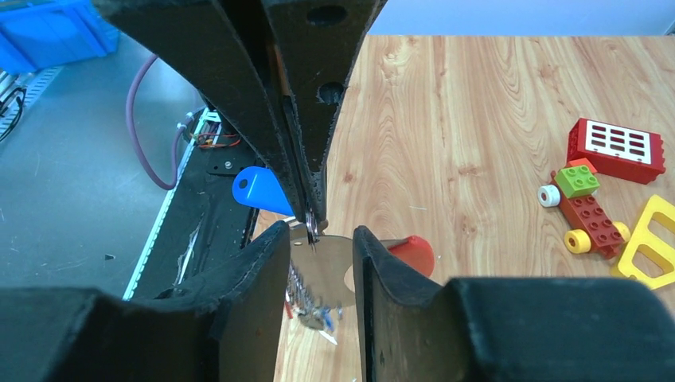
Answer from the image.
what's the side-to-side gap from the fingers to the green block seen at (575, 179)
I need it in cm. Looks like 29.0cm right.
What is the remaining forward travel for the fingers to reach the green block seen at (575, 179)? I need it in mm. 184mm forward.
